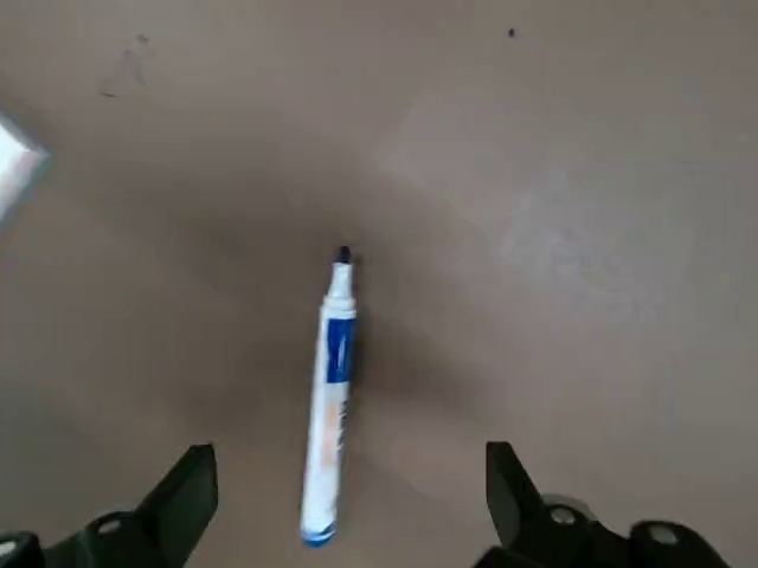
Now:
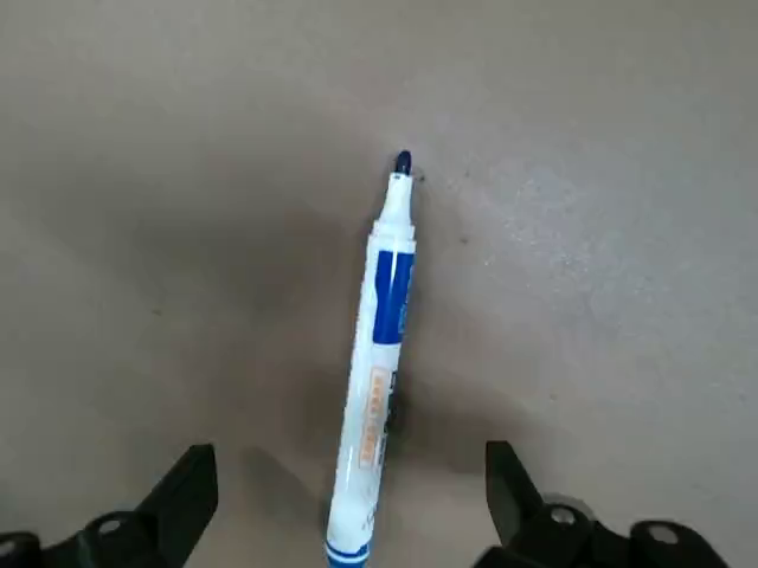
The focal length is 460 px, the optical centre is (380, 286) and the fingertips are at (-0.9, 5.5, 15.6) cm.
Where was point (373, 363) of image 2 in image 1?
[328, 398]
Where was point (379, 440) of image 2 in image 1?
[335, 451]
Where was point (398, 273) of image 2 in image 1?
[344, 334]
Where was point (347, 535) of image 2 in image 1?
[316, 520]
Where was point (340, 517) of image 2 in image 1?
[310, 507]
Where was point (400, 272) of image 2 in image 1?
[346, 333]
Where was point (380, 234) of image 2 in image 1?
[329, 306]
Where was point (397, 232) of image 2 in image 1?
[341, 305]
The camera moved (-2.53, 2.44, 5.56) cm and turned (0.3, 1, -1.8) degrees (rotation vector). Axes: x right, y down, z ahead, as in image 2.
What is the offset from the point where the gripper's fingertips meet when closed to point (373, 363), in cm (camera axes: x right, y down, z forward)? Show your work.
Match in image 1: (328, 398)
Lens distortion: small
Without the rotation = (328, 398) rotated by (-0.3, -1, 1.8) degrees = (316, 399)
Disparity in x = 316 - 373 = -57 px
Pixels from centre = 316 - 380 = -64 px
Depth = (focal length · move right - pixels from centre · move ahead) / disparity = (460 · (-2.53) - (-64) · 5.56) / (-57) = (-1163.8 - (-355.84)) / (-57) = -807.96 / (-57) = 14.2 cm
Right of the camera = (x - centre x) · depth / focal length = (373 - 380) · 14.2 / 460 = -0.2 cm
Down from the camera = (y - centre y) · depth / focal length = (363 - 286) · 14.2 / 460 = 2.4 cm
Offset = (right, down, depth) - fingertips = (-0.2, 2.4, 14.2) - (-0.9, 5.5, 15.6) = (0.7, -3.1, -1.4) cm
Is that point where the fingertips would close? no
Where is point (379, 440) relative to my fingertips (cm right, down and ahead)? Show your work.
Match in image 1: (335, 451)
Lens distortion: small
Without the rotation = (335, 451) rotated by (-0.3, -1, 1.8) degrees = (322, 452)
Disparity in x = 322 - 379 = -57 px
Pixels from centre = 322 - 380 = -58 px
Depth = (focal length · move right - pixels from centre · move ahead) / disparity = (460 · (-2.53) - (-58) · 5.56) / (-57) = (-1163.8 - (-322.48)) / (-57) = -841.32 / (-57) = 14.8 cm
Right of the camera = (x - centre x) · depth / focal length = (379 - 380) · 14.8 / 460 = 0.0 cm
Down from the camera = (y - centre y) · depth / focal length = (440 - 286) · 14.8 / 460 = 5.0 cm
Offset = (right, down, depth) - fingertips = (0.0, 5.0, 14.8) - (-0.9, 5.5, 15.6) = (0.9, -0.5, -0.8) cm
Is that point where the fingertips would close? yes
